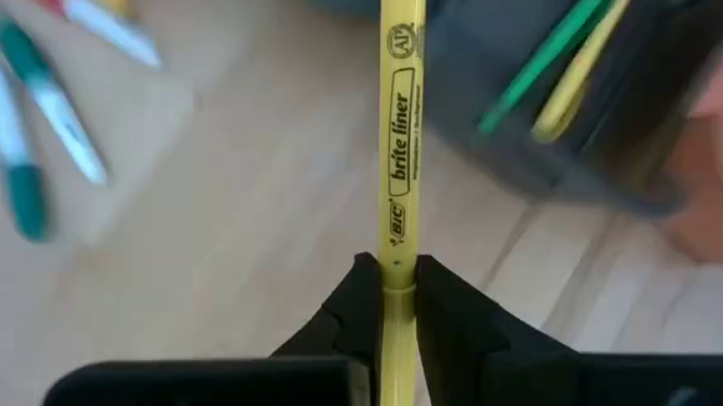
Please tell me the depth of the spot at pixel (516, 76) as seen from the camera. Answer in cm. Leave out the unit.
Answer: 23.5
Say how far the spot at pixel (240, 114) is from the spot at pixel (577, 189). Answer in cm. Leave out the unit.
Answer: 20.2
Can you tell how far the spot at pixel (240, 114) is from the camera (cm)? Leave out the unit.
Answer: 21.0
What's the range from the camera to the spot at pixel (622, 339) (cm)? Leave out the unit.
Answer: 25.2
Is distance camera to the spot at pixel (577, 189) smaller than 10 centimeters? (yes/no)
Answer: No.
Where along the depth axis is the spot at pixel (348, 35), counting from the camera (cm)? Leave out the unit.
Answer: 22.1
